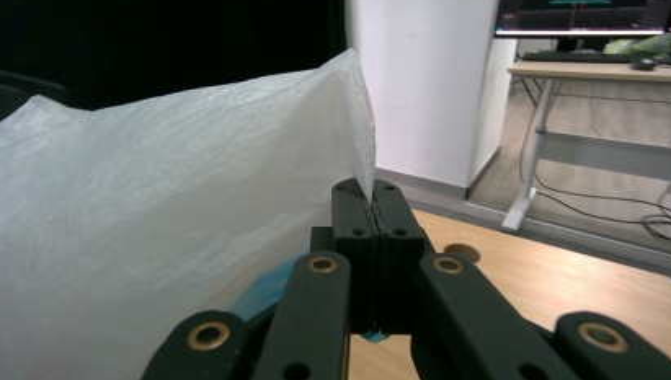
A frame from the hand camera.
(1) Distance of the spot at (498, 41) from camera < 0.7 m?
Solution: no
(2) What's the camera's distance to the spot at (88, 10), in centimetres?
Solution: 106.0 cm
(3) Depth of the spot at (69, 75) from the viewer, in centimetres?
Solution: 107.2 cm
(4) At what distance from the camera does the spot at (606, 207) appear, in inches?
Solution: 71.8 in
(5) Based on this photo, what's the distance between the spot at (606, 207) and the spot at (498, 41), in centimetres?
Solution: 102.0 cm
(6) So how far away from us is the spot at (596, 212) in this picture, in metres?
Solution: 1.785 m
